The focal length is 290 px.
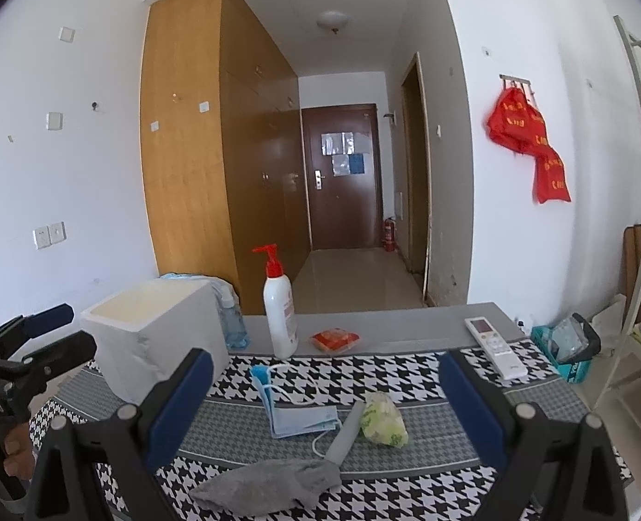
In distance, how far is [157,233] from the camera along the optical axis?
1.563 meters

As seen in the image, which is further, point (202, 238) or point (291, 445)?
point (202, 238)

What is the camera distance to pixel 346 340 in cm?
48.2

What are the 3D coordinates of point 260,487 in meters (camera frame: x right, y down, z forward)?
(-0.067, 0.244, 0.228)

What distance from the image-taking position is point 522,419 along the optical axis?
5.6 cm

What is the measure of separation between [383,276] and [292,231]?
1.061 m

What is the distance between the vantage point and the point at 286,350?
0.475m

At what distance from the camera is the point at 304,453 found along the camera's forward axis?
28.3cm

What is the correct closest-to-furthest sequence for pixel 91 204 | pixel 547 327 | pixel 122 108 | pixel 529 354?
pixel 529 354 < pixel 91 204 < pixel 122 108 < pixel 547 327

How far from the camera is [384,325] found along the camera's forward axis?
558 mm

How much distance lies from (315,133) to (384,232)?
65.51 inches

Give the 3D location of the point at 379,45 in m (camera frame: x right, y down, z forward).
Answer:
(0.627, -2.372, 2.412)

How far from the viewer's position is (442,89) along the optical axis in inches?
54.24

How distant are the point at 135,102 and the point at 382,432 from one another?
196.7 cm

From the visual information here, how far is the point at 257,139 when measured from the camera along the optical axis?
1.924 meters

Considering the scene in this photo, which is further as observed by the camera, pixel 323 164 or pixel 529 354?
pixel 323 164

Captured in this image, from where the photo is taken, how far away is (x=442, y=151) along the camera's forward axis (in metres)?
1.583

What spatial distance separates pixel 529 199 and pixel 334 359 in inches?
53.29

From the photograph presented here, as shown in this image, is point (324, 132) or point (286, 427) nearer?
point (286, 427)

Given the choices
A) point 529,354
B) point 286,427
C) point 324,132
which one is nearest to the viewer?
point 286,427

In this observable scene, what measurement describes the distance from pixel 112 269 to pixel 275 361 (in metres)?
1.289

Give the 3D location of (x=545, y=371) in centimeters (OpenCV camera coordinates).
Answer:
(37.5, 18.1, 33.3)

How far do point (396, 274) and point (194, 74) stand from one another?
2569 mm
